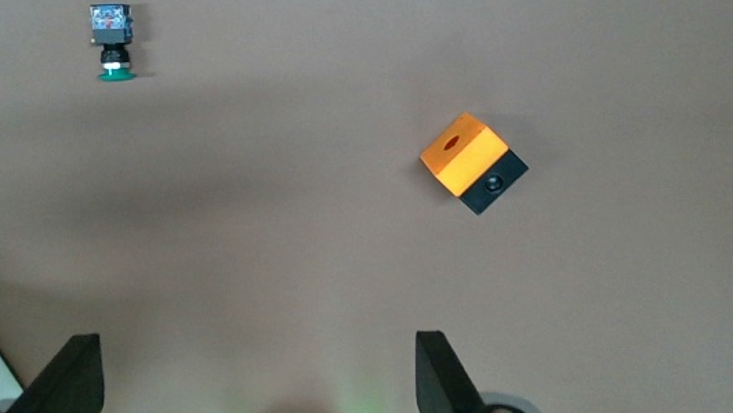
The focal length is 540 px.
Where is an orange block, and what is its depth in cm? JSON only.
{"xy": [467, 148], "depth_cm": 53.2}
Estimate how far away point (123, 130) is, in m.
0.601
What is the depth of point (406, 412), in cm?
70.7
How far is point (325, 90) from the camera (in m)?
0.590
